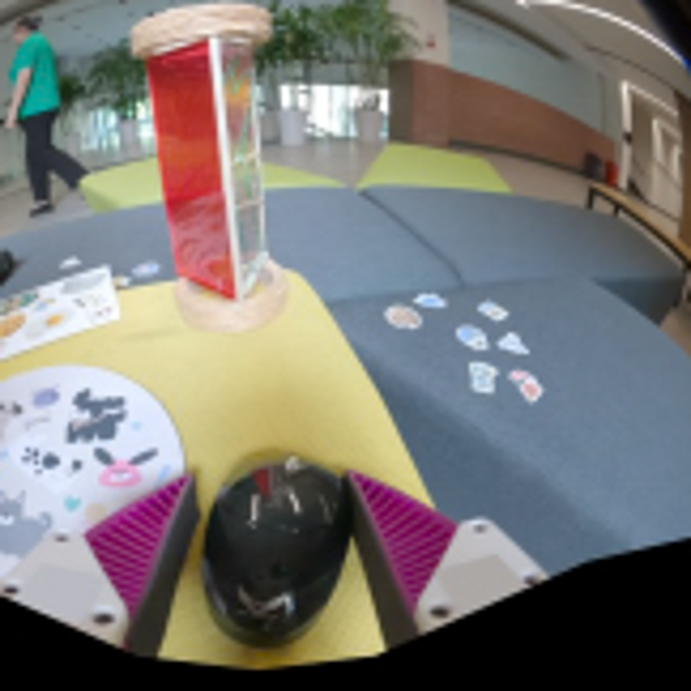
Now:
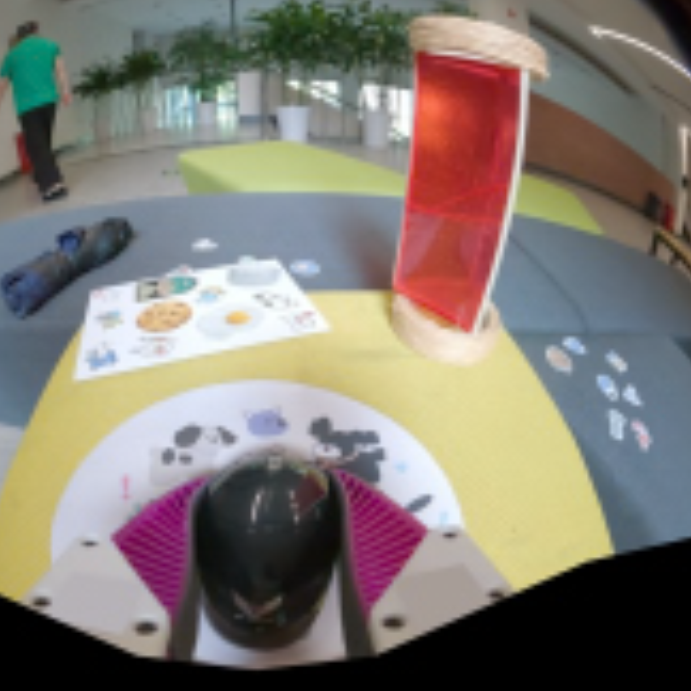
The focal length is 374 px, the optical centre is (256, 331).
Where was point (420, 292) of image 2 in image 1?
[192, 271]
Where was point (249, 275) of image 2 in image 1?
[80, 283]
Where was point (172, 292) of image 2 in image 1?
[20, 306]
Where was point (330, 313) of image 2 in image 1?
[128, 304]
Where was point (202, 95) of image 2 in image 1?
[122, 114]
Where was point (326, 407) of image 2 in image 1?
[91, 381]
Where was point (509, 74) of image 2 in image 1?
[205, 46]
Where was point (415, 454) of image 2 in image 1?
[153, 414]
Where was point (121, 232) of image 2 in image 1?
[4, 262]
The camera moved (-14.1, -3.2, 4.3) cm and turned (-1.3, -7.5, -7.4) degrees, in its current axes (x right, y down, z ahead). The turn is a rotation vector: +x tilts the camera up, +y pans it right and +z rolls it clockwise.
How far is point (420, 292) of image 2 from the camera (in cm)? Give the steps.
In image 1: (192, 271)
Lens distortion: too large to triangulate
Depth ≈ 28.8 cm
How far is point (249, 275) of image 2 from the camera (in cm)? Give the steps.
In image 1: (80, 283)
Lens distortion: too large to triangulate
Depth ≈ 38.9 cm
